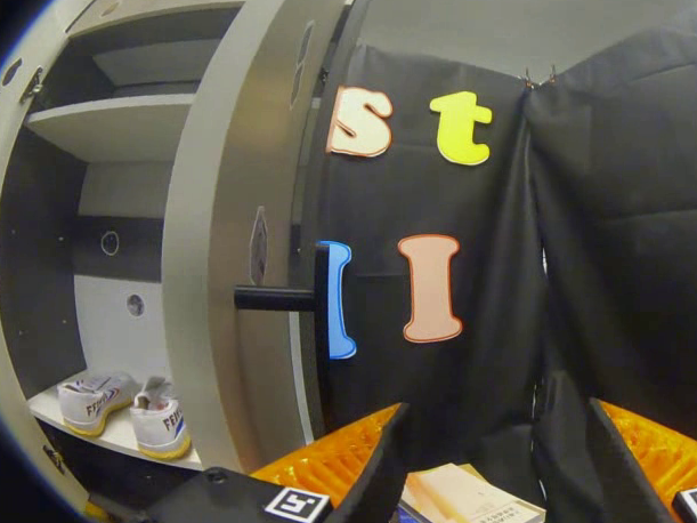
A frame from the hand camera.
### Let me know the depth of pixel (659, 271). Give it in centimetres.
47.2 centimetres.

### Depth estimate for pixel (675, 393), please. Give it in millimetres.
420 millimetres.

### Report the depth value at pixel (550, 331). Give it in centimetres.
85.8 centimetres.

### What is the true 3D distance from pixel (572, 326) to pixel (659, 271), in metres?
0.330 metres.

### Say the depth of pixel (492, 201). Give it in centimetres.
96.5 centimetres.

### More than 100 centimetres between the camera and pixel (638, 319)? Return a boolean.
False

